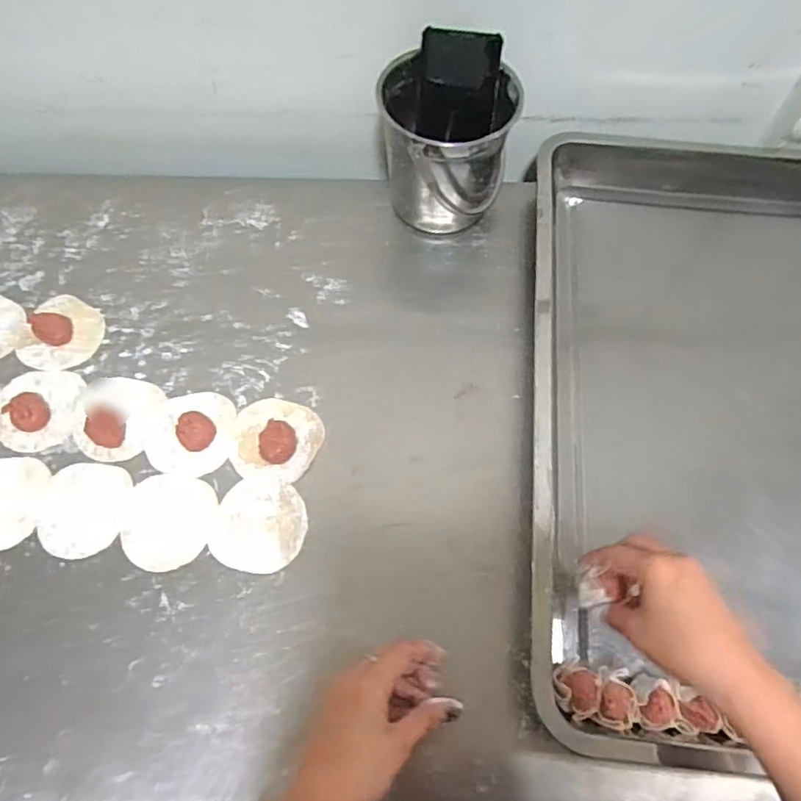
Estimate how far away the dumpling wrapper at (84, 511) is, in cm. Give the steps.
Edge pixels: (83, 463), (83, 559)
Actual size ≈ 8.5 cm
Size in pixels = 559 - 463 = 96 px
Focal length ≈ 590 px
Depth = focal length * actual size / size in pixels = 590 * 8.5 / 96 = 52.2 cm
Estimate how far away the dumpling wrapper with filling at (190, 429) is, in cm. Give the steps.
Edge pixels: (145, 436), (232, 436)
Actual size ≈ 8.0 cm
Size in pixels = 232 - 145 = 87 px
Depth = focal length * actual size / size in pixels = 590 * 8.0 / 87 = 54.3 cm
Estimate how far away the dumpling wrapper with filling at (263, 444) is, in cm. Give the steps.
Edge pixels: (231, 440), (325, 440)
Actual size ≈ 8.5 cm
Size in pixels = 325 - 231 = 94 px
Depth = focal length * actual size / size in pixels = 590 * 8.5 / 94 = 53.4 cm
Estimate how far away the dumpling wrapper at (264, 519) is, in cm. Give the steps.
Edge pixels: (210, 526), (308, 526)
Actual size ≈ 8.5 cm
Size in pixels = 308 - 210 = 98 px
Depth = focal length * actual size / size in pixels = 590 * 8.5 / 98 = 51.2 cm
